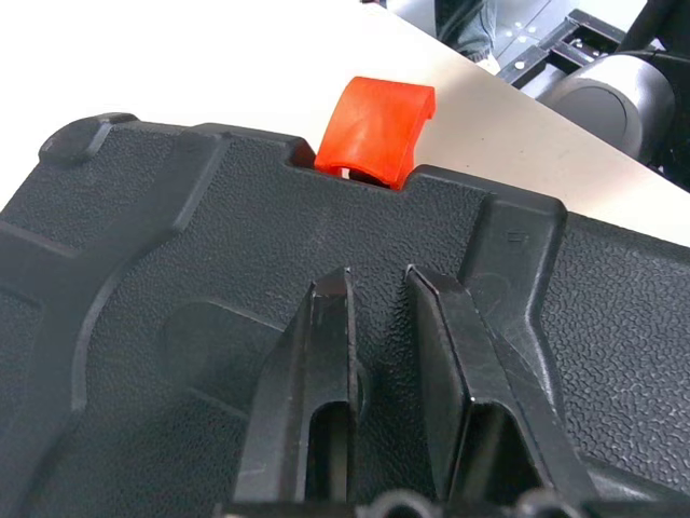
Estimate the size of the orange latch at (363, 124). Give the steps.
Physical size ≈ 2.8 cm
Opposite edges: (333, 113), (415, 143)
Size in pixels = √((415 − 333)² + (143 − 113)²) = 87 px
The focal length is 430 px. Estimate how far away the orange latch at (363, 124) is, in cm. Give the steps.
Depth = focal length × physical size / size in pixels = 430 × 2.8 / 87 = 13.8 cm
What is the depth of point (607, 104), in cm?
29.4
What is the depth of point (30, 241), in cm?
13.4
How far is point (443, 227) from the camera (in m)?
0.108
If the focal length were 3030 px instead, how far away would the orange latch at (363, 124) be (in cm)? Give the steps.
Depth = focal length × physical size / size in pixels = 3030 × 2.8 / 87 = 97.5 cm
